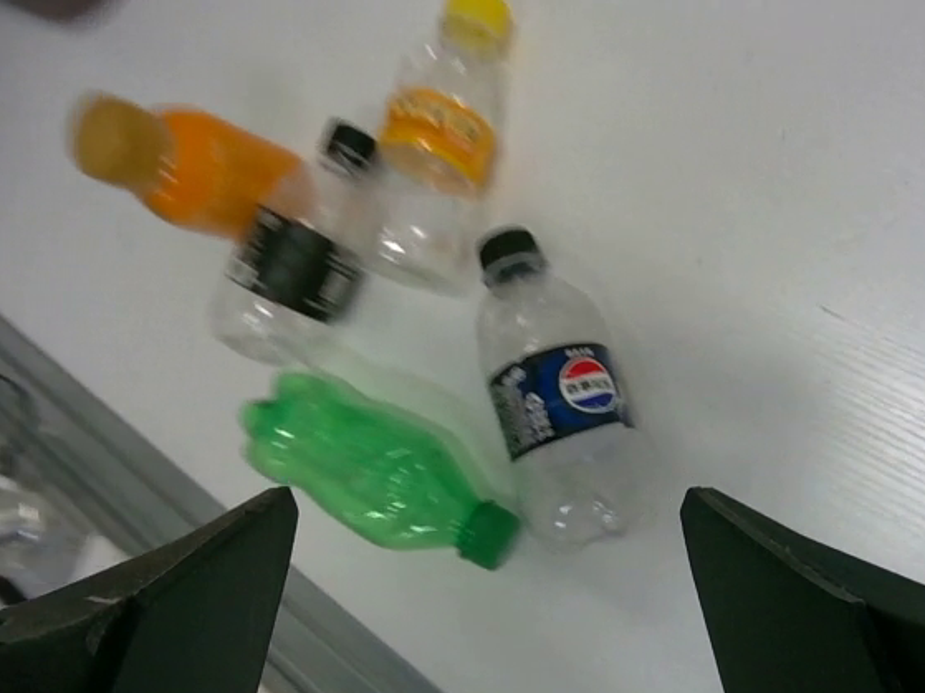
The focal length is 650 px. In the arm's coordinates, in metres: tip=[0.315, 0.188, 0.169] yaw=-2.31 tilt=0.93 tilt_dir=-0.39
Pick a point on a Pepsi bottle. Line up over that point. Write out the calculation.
Pepsi bottle: at (583, 462)
Going straight down, the gripper lands at: (624, 460)
Gap right in the image ≈ -0.015 m
Gap up in the image ≈ 0.000 m
Image right, in the arm's axes = (cos(yaw), sin(yaw)) = (cos(-2.31), sin(-2.31)) = (-0.674, -0.739)
Image up, in the arm's axes = (-sin(yaw), cos(yaw)) = (0.739, -0.674)
Move = gap right × image right + gap up × image up = -0.015 × (-0.674, -0.739) + 0.000 × (0.739, -0.674) = (0.010, 0.011) m
Target = tip + move = (0.315, 0.188) + (0.010, 0.011) = (0.325, 0.199) m
Length of the move = √(0.010² + 0.011²) = 0.015 m
Lined up before the move (within 0.02 m)? 0.015 < 0.02, so yes
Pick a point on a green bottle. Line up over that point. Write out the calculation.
Green bottle: at (371, 462)
Going straight down, the gripper lands at: (624, 460)
Gap right in the image ≈ -0.125 m
Gap up in the image ≈ -0.003 m
Image right, in the arm's axes = (cos(yaw), sin(yaw)) = (cos(-2.31), sin(-2.31)) = (-0.674, -0.739)
Image up, in the arm's axes = (-sin(yaw), cos(yaw)) = (0.739, -0.674)
Move = gap right × image right + gap up × image up = -0.125 × (-0.674, -0.739) + (-0.003) × (0.739, -0.674) = (0.082, 0.094) m
Target = tip + move = (0.315, 0.188) + (0.082, 0.094) = (0.397, 0.282) m
Length of the move = √(0.082² + 0.094²) = 0.125 m
Lined up before the move (within 0.02 m)? 0.125 ≥ 0.02, so no
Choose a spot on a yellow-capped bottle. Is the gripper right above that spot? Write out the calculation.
Yellow-capped bottle: at (440, 131)
Going straight down, the gripper lands at: (624, 460)
Gap right in the image ≈ -0.080 m
Gap up in the image ≈ 0.149 m
Image right, in the arm's axes = (cos(yaw), sin(yaw)) = (cos(-2.31), sin(-2.31)) = (-0.674, -0.739)
Image up, in the arm's axes = (-sin(yaw), cos(yaw)) = (0.739, -0.674)
Move = gap right × image right + gap up × image up = -0.080 × (-0.674, -0.739) + 0.149 × (0.739, -0.674) = (0.164, -0.041) m
Target = tip + move = (0.315, 0.188) + (0.164, -0.041) = (0.479, 0.147) m
Length of the move = √(0.164² + (-0.041)²) = 0.169 m
Lined up (within 0.02 m)? 0.169 ≥ 0.02, so no
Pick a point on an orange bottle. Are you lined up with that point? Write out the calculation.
Orange bottle: at (197, 169)
Going straight down, the gripper lands at: (624, 460)
Gap right in the image ≈ -0.203 m
Gap up in the image ≈ 0.142 m
Image right, in the arm's axes = (cos(yaw), sin(yaw)) = (cos(-2.31), sin(-2.31)) = (-0.674, -0.739)
Image up, in the arm's axes = (-sin(yaw), cos(yaw)) = (0.739, -0.674)
Move = gap right × image right + gap up × image up = -0.203 × (-0.674, -0.739) + 0.142 × (0.739, -0.674) = (0.242, 0.054) m
Target = tip + move = (0.315, 0.188) + (0.242, 0.054) = (0.557, 0.242) m
Length of the move = √(0.242² + 0.054²) = 0.248 m
Lined up (within 0.02 m)? 0.248 ≥ 0.02, so no
